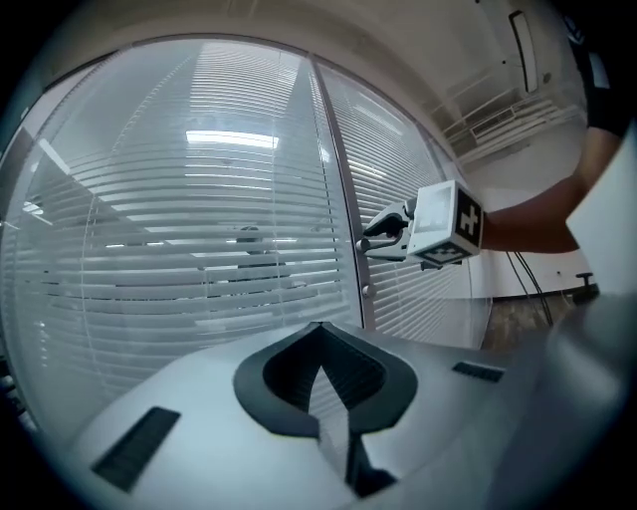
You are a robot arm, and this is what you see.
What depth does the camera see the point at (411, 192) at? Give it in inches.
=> Its depth is about 19 inches.
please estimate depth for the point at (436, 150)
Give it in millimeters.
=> About 805 millimeters.
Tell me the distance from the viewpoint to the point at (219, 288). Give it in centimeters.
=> Around 20 centimeters.
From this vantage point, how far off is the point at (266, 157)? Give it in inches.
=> Maybe 10 inches.
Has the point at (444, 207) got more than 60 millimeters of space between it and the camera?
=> yes
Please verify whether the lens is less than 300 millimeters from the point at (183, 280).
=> yes
